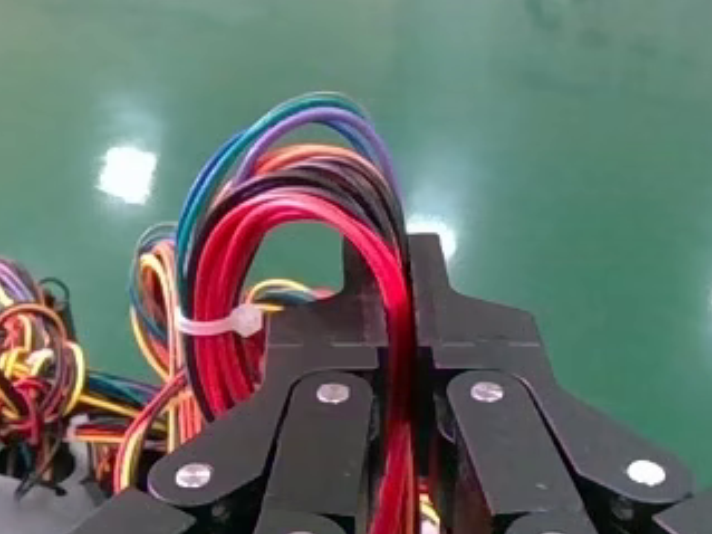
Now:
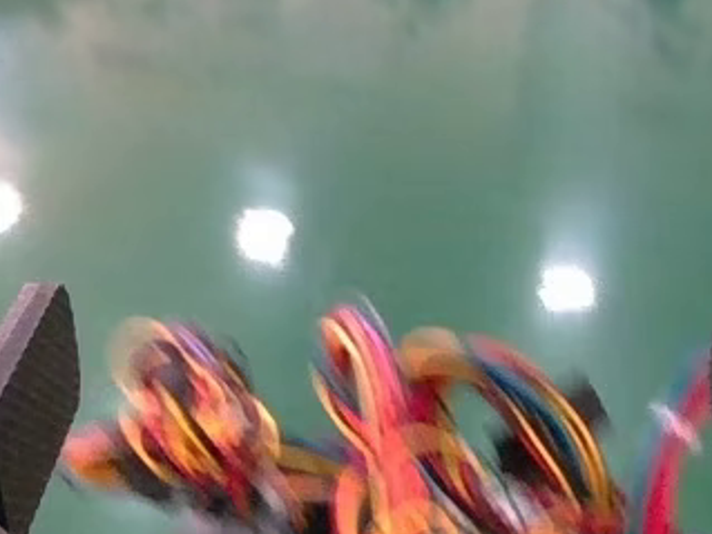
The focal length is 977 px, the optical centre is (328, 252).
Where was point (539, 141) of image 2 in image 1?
[408, 94]
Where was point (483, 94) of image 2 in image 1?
[356, 42]
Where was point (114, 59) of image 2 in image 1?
out of view
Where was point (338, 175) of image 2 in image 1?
[204, 114]
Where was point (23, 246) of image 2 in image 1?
out of view
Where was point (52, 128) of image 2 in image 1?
out of view
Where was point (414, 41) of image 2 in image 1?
out of view
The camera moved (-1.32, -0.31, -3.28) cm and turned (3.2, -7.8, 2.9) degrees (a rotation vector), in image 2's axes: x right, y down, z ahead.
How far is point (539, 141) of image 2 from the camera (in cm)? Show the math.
Same point in image 1: (408, 94)
Lens distortion: small
Without the rotation = (408, 94) rotated by (-3.2, 7.8, -2.9) degrees = (536, 140)
Parallax in x = 536 - 539 = -3 px, too small to triangulate
Estimated depth ≈ 276.2 cm
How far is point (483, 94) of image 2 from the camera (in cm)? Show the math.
Same point in image 1: (356, 42)
Lens distortion: small
Without the rotation = (356, 42) rotated by (-3.2, 7.8, -2.9) degrees = (480, 92)
Parallax in x = 480 - 483 = -3 px, too small to triangulate
Estimated depth ≈ 297.6 cm
